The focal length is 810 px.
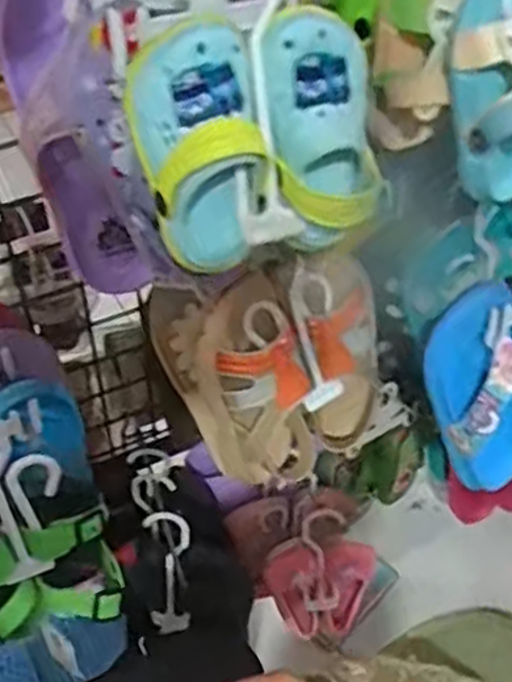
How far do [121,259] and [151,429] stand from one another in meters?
0.357

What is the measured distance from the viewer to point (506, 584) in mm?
1136

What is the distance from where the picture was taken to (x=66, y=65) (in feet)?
1.458

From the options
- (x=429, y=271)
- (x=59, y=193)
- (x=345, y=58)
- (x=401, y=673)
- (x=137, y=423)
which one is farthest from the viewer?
(x=137, y=423)

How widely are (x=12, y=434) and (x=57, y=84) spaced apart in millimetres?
256

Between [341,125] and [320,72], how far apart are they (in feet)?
0.094

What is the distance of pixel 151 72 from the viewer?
1.289 feet

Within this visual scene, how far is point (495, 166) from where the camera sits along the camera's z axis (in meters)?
0.508

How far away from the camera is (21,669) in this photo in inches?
28.74

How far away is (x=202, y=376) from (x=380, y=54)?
0.872ft

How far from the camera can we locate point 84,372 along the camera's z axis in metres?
0.777

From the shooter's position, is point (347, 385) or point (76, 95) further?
point (347, 385)

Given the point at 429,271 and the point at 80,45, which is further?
the point at 429,271

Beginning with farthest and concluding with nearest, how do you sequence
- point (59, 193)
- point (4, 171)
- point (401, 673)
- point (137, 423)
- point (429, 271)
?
point (137, 423)
point (429, 271)
point (4, 171)
point (59, 193)
point (401, 673)

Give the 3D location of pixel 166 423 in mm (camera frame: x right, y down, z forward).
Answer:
(-97, 89, 874)

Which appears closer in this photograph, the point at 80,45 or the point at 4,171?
the point at 80,45

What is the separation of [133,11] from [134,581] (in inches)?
21.58

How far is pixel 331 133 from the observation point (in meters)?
0.426

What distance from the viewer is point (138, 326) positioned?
2.529 ft

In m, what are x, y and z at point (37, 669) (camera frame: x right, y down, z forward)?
(-0.201, 0.302, 0.731)

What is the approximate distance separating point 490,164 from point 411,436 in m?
0.515

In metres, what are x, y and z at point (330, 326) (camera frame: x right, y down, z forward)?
(0.059, -0.011, 0.650)

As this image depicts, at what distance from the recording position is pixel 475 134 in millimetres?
490
